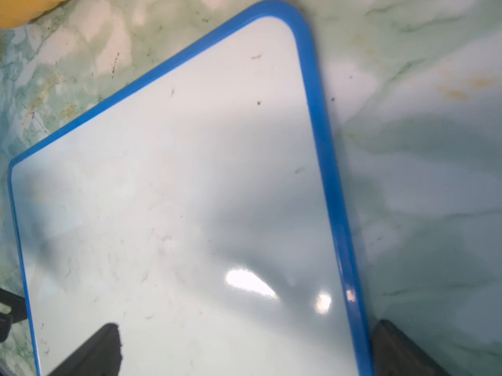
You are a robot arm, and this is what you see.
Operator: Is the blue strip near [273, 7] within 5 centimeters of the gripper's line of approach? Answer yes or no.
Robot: no
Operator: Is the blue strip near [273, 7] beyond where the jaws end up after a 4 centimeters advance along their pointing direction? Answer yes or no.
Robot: yes
